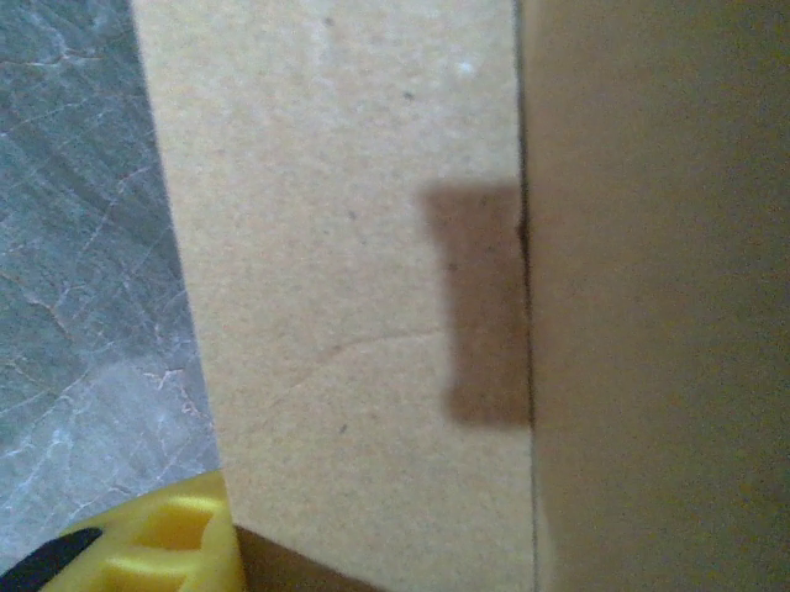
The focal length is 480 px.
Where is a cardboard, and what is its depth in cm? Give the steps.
Position in the image: (338, 136)
Endpoints: (190, 301), (525, 288)
Size in the image = sqrt((525 - 190)^2 + (301 - 288)^2) = 335 px
Real size ≈ 3.8 cm
Distance from the camera = focal length * real size / size in the image = 480 * 3.8 / 335 = 5.4 cm
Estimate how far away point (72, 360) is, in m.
0.154
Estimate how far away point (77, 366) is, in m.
0.155
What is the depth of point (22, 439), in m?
0.145
